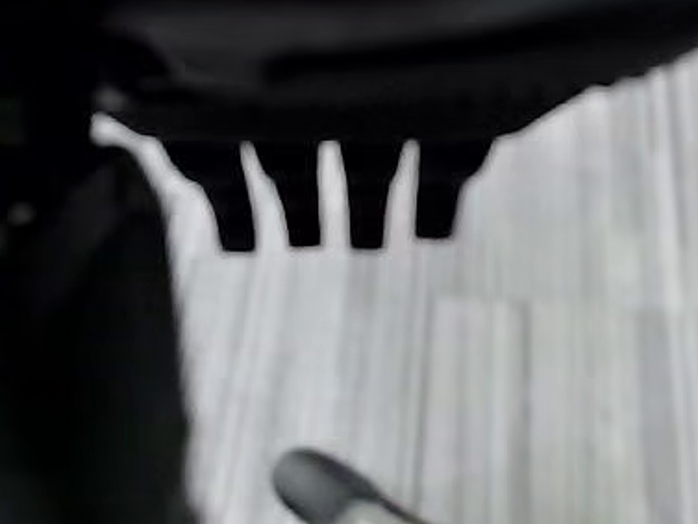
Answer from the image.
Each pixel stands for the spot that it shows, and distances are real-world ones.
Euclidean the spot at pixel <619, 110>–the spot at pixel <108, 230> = 0.749 m
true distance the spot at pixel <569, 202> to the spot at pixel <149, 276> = 0.658 m
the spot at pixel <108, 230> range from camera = 0.072 m
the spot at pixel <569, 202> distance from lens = 0.665 m
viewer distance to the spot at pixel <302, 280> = 0.685 m
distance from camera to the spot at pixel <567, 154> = 0.685 m
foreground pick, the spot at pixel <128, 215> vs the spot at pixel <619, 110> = The spot at pixel <128, 215>
